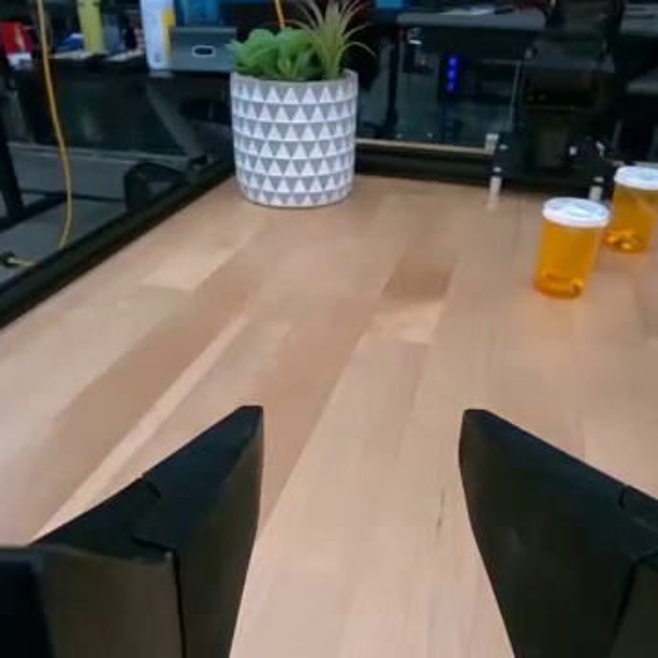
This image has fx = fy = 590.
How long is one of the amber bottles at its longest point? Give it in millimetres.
75
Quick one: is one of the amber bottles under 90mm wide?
Yes
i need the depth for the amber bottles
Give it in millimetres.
439
